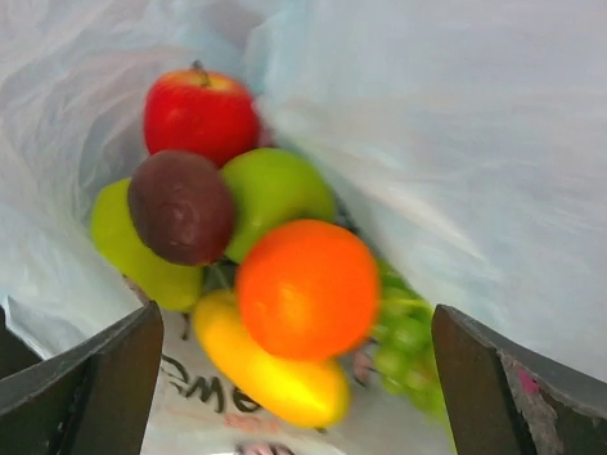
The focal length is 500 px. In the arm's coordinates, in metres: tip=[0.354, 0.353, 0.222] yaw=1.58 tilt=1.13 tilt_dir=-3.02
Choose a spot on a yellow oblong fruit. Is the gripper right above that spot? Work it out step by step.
Yellow oblong fruit: at (304, 392)
Spot straight below the gripper: (354, 344)
Gap right in the image ≈ -0.031 m
Gap up in the image ≈ -0.025 m
Image right, in the arm's axes = (cos(yaw), sin(yaw)) = (cos(1.58), sin(1.58)) = (-0.009, 1.000)
Image up, in the arm's axes = (-sin(yaw), cos(yaw)) = (-1.000, -0.009)
Move = gap right · image right + gap up · image up = -0.031 · (-0.009, 1.000) + (-0.025) · (-1.000, -0.009) = (0.025, -0.031) m
Goal = tip + move = (0.354, 0.353) + (0.025, -0.031) = (0.379, 0.322) m
Distance to move = √(0.025² + (-0.031)²) = 0.040 m
Lined up (within 0.02 m)? 0.040 ≥ 0.02, so no
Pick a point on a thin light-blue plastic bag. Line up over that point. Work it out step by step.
Thin light-blue plastic bag: at (502, 100)
Spot straight below the gripper: (354, 344)
Gap right in the image ≈ 0.068 m
Gap up in the image ≈ 0.074 m
Image right, in the arm's axes = (cos(yaw), sin(yaw)) = (cos(1.58), sin(1.58)) = (-0.009, 1.000)
Image up, in the arm's axes = (-sin(yaw), cos(yaw)) = (-1.000, -0.009)
Move = gap right · image right + gap up · image up = 0.068 · (-0.009, 1.000) + 0.074 · (-1.000, -0.009) = (-0.075, 0.067) m
Goal = tip + move = (0.354, 0.353) + (-0.075, 0.067) = (0.279, 0.420) m
Distance to move = √((-0.075)² + 0.067²) = 0.101 m
Lined up before moving (within 0.02 m)? 0.101 ≥ 0.02, so no
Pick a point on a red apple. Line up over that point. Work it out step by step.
Red apple: at (198, 112)
Spot straight below the gripper: (354, 344)
Gap right in the image ≈ -0.095 m
Gap up in the image ≈ 0.148 m
Image right, in the arm's axes = (cos(yaw), sin(yaw)) = (cos(1.58), sin(1.58)) = (-0.009, 1.000)
Image up, in the arm's axes = (-sin(yaw), cos(yaw)) = (-1.000, -0.009)
Move = gap right · image right + gap up · image up = -0.095 · (-0.009, 1.000) + 0.148 · (-1.000, -0.009) = (-0.147, -0.096) m
Goal = tip + move = (0.354, 0.353) + (-0.147, -0.096) = (0.207, 0.257) m
Distance to move = √((-0.147)² + (-0.096)²) = 0.176 m
Lined up before moving (within 0.02 m)? 0.176 ≥ 0.02, so no
